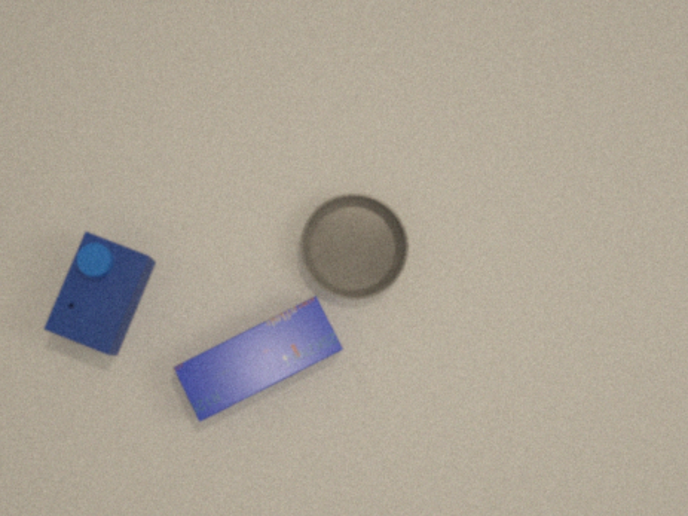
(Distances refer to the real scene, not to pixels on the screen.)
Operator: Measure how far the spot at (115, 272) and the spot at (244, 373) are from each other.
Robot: ~11.1 centimetres
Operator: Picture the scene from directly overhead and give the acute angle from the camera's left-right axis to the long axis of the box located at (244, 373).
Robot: ~27°
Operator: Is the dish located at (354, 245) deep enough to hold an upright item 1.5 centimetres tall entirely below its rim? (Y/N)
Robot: N
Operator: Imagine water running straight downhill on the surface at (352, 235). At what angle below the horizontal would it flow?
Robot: ~0°
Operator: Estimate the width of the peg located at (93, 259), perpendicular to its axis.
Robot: ~2.2 centimetres
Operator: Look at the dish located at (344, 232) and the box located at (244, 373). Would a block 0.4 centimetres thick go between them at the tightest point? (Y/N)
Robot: Y
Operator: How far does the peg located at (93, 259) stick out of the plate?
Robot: ~0.9 centimetres
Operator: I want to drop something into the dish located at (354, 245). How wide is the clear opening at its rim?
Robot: ~7.2 centimetres
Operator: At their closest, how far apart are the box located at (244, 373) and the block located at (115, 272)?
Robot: ~4.3 centimetres
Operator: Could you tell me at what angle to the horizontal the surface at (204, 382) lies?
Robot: ~0°
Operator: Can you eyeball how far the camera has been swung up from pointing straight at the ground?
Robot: ~10°
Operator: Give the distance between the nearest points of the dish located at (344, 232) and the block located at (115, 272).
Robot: ~10.3 centimetres
